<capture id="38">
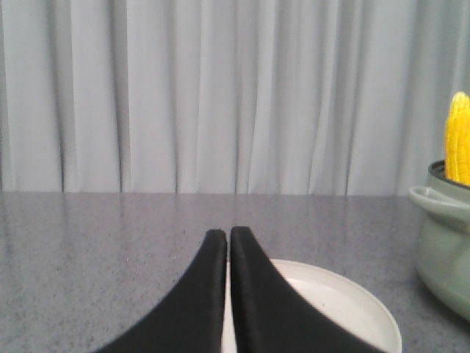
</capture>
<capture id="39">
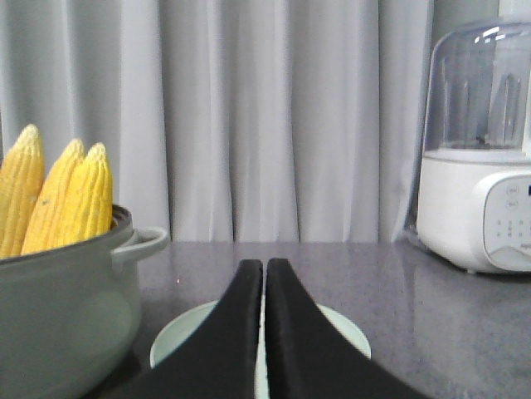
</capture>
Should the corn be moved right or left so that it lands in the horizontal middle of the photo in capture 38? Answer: left
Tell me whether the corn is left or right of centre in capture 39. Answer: left
